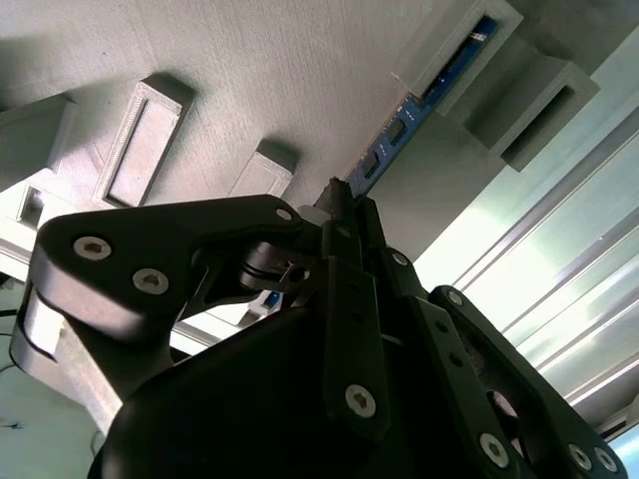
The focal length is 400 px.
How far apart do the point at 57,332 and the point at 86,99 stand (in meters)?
0.114

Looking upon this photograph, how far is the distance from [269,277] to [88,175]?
106 mm

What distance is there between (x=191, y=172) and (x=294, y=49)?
0.065 meters

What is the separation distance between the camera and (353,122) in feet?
0.509

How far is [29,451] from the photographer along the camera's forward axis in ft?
4.979

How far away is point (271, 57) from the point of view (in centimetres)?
14.3

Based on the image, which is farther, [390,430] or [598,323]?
[598,323]

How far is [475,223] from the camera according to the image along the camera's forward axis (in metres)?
0.183

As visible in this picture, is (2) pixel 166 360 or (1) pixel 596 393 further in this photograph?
(1) pixel 596 393

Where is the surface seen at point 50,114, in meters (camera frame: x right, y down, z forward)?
(-0.100, -0.046, 0.147)

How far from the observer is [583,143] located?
16.3 centimetres

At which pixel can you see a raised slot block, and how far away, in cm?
(469, 61), 11.9 cm

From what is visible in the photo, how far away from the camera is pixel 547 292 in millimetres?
205

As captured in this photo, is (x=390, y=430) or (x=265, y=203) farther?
(x=265, y=203)

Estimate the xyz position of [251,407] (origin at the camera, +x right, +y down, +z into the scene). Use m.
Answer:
(-0.011, 0.028, 0.065)

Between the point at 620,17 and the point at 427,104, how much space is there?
0.076 m

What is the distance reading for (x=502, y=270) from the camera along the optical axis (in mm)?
198

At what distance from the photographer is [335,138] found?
15.9 centimetres
